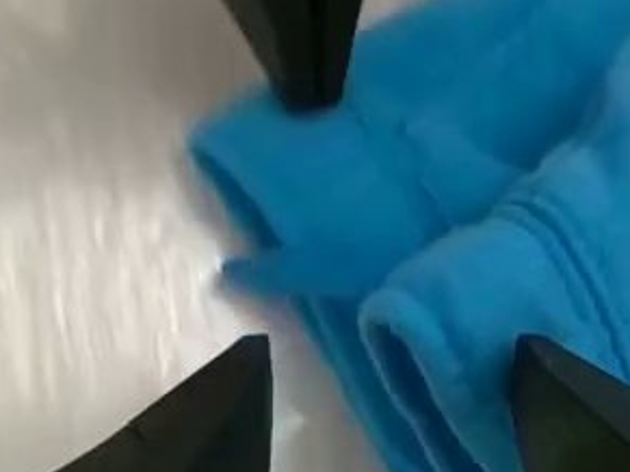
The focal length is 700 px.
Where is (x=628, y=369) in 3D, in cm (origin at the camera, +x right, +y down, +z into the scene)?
(5.5, 2.3, 12.2)

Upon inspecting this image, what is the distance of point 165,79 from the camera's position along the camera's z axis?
0.17 meters

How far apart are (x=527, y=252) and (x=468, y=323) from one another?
0.056ft

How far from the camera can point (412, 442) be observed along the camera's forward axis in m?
0.13

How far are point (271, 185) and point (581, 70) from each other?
7.5 cm

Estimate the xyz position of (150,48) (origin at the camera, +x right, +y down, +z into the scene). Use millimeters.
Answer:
(-39, -45, 169)

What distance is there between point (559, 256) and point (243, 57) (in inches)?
3.70

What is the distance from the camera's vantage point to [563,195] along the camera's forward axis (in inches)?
4.92

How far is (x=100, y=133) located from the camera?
0.16 metres

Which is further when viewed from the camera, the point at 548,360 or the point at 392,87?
the point at 392,87

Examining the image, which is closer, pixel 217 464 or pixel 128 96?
pixel 217 464

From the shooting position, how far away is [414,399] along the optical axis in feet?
0.40

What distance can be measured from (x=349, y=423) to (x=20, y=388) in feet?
0.23

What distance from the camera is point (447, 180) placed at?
0.15 meters

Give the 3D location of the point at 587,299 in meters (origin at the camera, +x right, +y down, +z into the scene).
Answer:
(0.047, 0.011, 0.120)

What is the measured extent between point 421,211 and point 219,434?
0.281ft

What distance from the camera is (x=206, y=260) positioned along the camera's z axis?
0.517 ft

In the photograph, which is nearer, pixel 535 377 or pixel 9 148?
pixel 535 377

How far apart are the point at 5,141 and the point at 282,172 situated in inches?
2.46

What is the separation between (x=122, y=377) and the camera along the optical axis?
0.15 meters

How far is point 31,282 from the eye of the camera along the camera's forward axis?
0.15 meters
